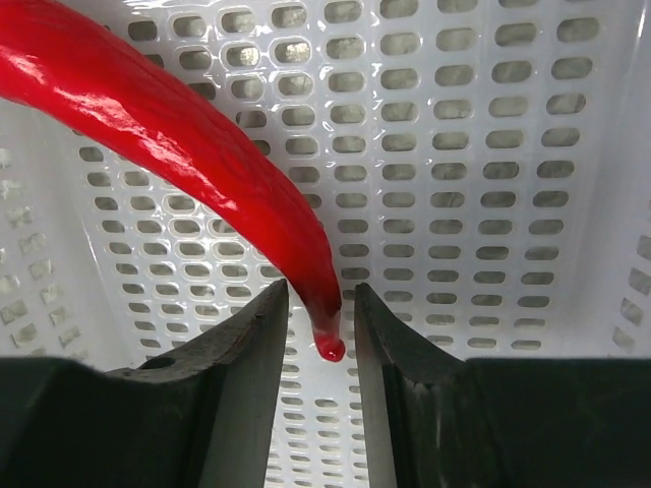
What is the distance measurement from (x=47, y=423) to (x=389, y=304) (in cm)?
12.7

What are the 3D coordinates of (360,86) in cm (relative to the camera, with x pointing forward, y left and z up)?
(12.1, -0.8, 4.7)

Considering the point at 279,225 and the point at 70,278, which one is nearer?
the point at 279,225

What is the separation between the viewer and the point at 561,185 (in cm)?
12.4

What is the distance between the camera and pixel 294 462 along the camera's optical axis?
19.8 centimetres

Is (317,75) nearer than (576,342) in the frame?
Yes

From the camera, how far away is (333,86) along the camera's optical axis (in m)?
0.122

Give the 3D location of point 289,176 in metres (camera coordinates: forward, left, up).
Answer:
(0.136, 0.015, 0.022)

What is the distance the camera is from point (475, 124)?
12.0 cm

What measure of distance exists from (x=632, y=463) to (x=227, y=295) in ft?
0.485

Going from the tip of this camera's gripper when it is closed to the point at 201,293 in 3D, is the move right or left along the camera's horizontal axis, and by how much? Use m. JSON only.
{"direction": "left", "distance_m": 0.048}

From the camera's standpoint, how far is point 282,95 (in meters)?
0.125

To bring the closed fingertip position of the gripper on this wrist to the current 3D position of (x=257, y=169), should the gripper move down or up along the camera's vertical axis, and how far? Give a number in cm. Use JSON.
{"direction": "up", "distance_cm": 4.0}

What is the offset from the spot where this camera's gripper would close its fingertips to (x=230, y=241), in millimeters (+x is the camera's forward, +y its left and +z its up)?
(2, 34, 19)

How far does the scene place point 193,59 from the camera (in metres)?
0.125

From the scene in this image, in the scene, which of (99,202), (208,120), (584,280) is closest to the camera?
(208,120)

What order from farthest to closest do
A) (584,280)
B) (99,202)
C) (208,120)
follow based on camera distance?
(99,202) → (584,280) → (208,120)

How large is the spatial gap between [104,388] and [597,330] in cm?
14.9

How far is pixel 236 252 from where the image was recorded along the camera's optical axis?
0.500 ft

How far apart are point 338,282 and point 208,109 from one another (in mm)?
71

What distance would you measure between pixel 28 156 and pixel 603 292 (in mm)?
202

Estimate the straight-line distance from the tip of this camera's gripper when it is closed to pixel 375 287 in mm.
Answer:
21

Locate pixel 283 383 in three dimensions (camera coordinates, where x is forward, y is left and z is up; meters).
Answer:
(0.177, 0.022, -0.063)

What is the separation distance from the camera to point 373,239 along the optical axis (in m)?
0.141

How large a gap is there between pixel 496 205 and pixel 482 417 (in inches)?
4.33

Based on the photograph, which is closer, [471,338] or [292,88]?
[292,88]

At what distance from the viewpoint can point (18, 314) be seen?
0.143m
